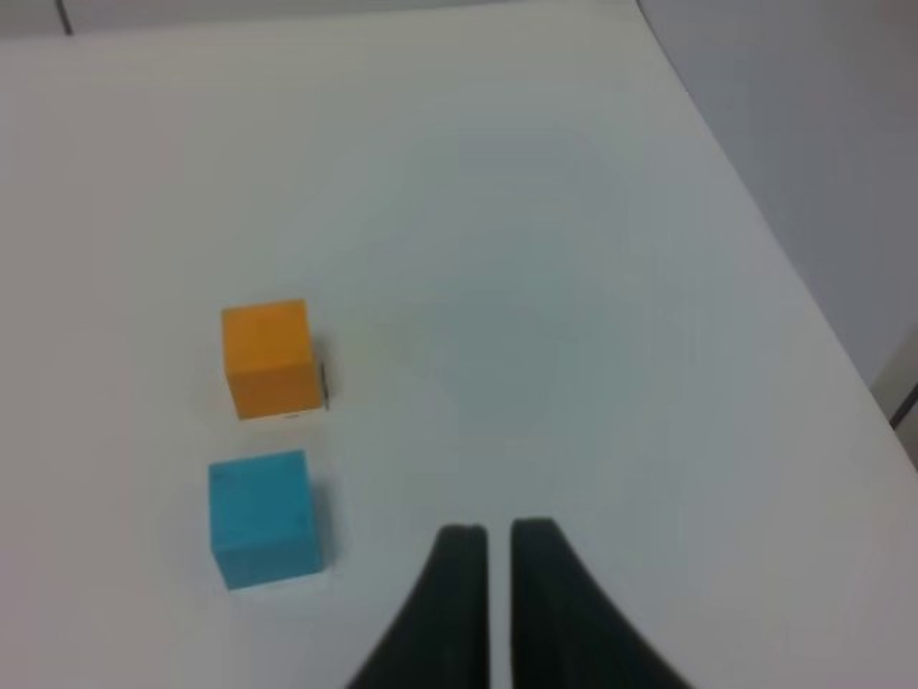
What sign is the blue cube at column 263, row 523's horizontal offset from centre if rightward counts as positive, positive or negative?
Options: negative | positive
negative
Does dragging the blue cube at column 263, row 523 rightward take it away from the middle of the image?
Options: yes | no
no
